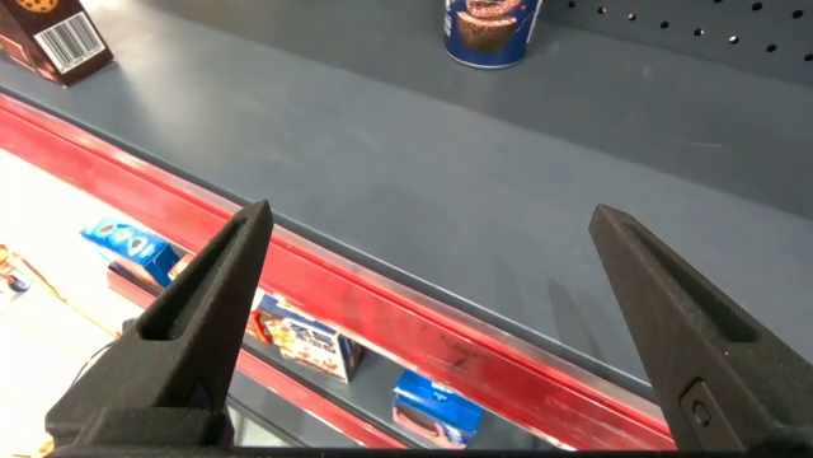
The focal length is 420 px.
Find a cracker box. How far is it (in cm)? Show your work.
Pixel: (433, 411)
Edge pixels: (394, 392), (474, 432)
Size in pixels = sqrt((474 - 394)^2 + (432 - 392)^2) = 89 px
Physical size: about 9.3 cm
Distance from the camera = focal length * physical size / size in pixels = 420 * 9.3 / 89 = 43.9 cm
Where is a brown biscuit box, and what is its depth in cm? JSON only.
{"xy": [52, 42], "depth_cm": 28.0}
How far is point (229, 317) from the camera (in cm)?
9.2
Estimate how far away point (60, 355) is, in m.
1.155
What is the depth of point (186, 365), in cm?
7.3
